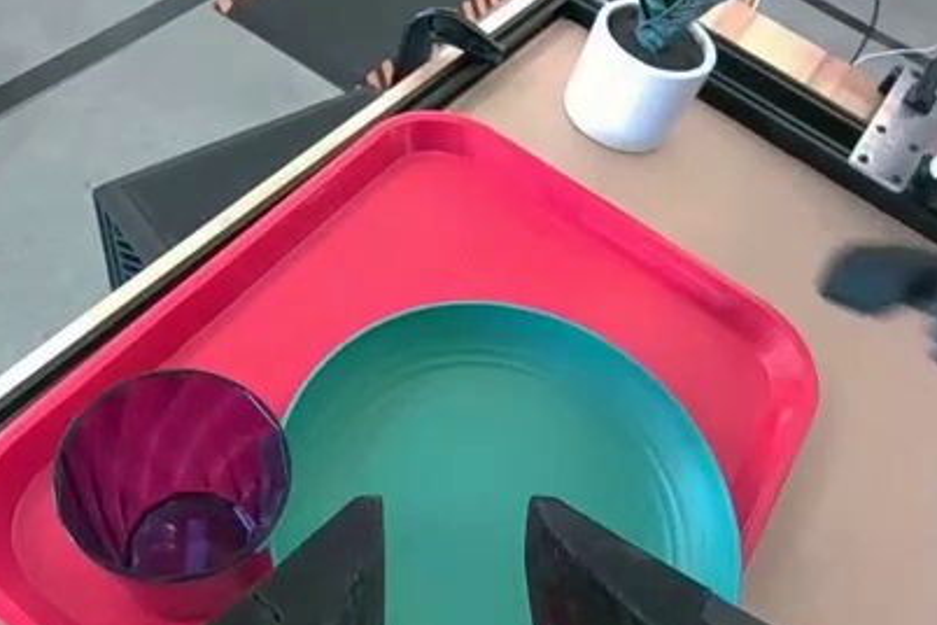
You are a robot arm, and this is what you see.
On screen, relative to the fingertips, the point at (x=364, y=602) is lower.
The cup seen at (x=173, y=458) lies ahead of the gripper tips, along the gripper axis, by 23.9 cm.
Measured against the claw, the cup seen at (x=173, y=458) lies left.
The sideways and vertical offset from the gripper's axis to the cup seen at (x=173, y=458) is 11.6 cm left and 9.8 cm down.
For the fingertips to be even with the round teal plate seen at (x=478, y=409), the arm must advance 32.7 cm.
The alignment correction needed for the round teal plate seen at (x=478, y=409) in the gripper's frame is 4.3 cm right and 10.6 cm down.
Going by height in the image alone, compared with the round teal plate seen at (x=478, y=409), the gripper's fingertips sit lower.
